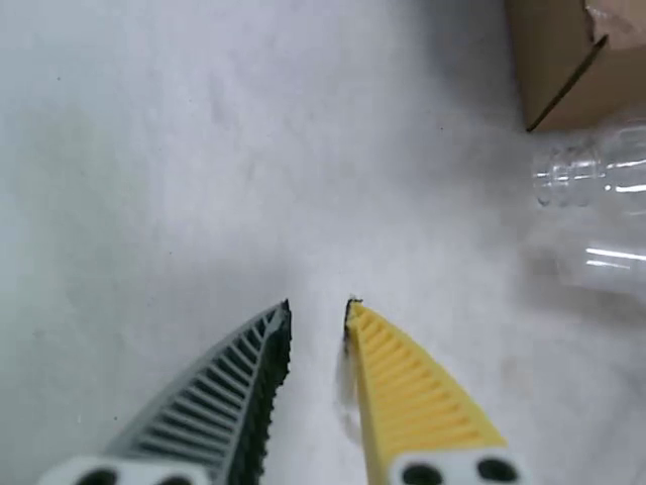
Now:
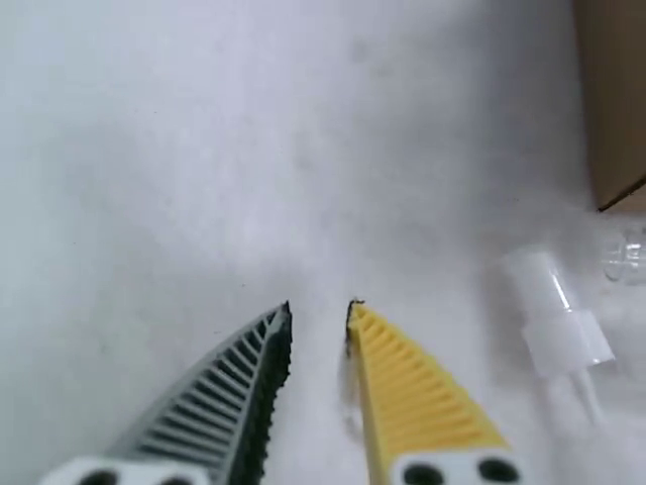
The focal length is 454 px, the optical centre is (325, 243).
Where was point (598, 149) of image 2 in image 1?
[522, 65]
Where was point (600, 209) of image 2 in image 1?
[528, 130]
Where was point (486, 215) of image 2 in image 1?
[411, 151]
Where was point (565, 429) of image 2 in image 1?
[505, 361]
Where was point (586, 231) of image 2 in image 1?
[516, 156]
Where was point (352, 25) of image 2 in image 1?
out of view
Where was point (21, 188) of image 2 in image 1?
out of view
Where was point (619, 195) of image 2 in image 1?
[543, 112]
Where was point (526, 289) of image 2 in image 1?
[457, 223]
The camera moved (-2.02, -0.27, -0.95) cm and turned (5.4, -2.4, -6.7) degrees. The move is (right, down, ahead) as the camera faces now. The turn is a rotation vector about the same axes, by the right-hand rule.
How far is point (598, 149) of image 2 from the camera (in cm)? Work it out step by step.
Same point in image 1: (522, 65)
Lens distortion: small
Corrected for the turn = (522, 65) rotated by (-5.4, 2.4, 6.7) degrees = (556, 134)
Shift in x = 556 - 598 = -42 px
Pixels from centre = 556 - 325 = 231 px
Depth = (focal length * move right - pixels from centre * move ahead) / shift = (454 * (-2.02) - 231 * (-0.95)) / (-42) = (-917.08 - (-219.45)) / (-42) = -697.63 / (-42) = 16.6 cm
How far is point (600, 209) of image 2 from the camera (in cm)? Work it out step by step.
Same point in image 1: (528, 130)
Lens distortion: small
Corrected for the turn = (528, 130) rotated by (-5.4, 2.4, 6.7) degrees = (557, 198)
Shift in x = 557 - 600 = -43 px
Pixels from centre = 557 - 325 = 232 px
Depth = (focal length * move right - pixels from centre * move ahead) / shift = (454 * (-2.02) - 232 * (-0.95)) / (-43) = (-917.08 - (-220.4)) / (-43) = -696.68 / (-43) = 16.2 cm
